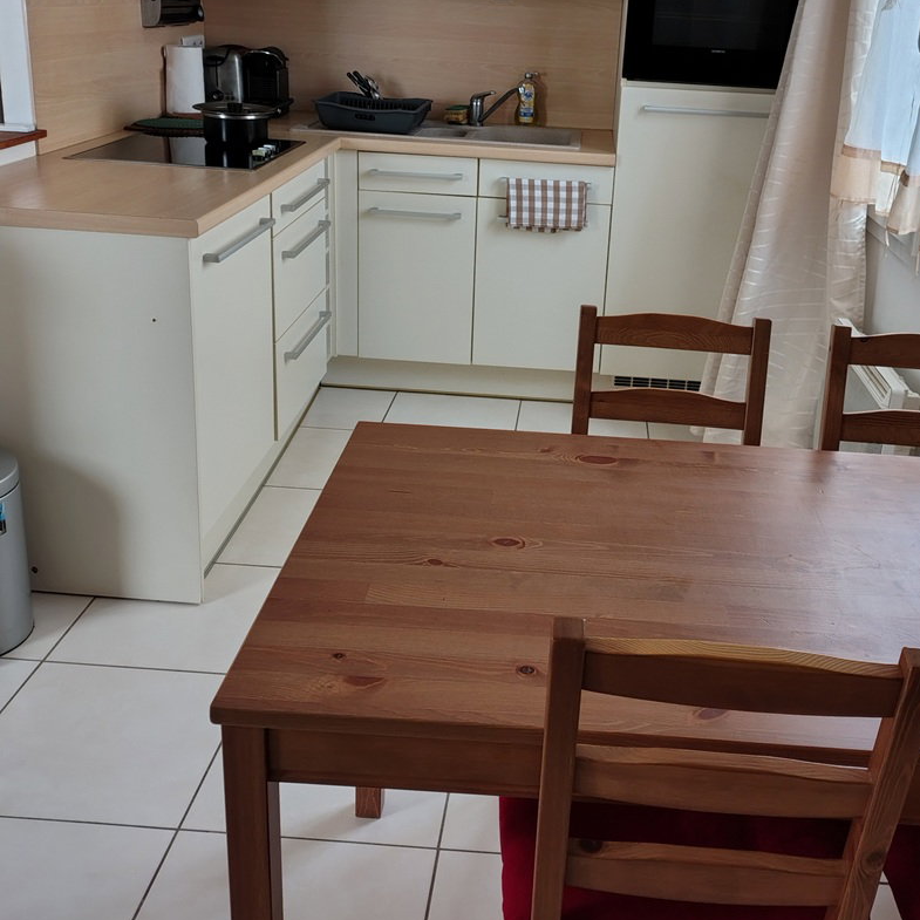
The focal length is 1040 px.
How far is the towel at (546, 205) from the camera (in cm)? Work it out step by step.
Endpoints: (506, 205), (587, 205)
Real span ≈ 27.0 cm
Span in the image = 587 - 506 = 81 px
Distance = focal length · real span / span in the image = 1040 · 27.0 / 81 = 346.7 cm
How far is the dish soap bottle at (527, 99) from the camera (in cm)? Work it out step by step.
Endpoints: (527, 72), (527, 125)
Real span ≈ 20.0 cm
Span in the image = 125 - 72 = 53 px
Distance = focal length · real span / span in the image = 1040 · 20.0 / 53 = 392.5 cm
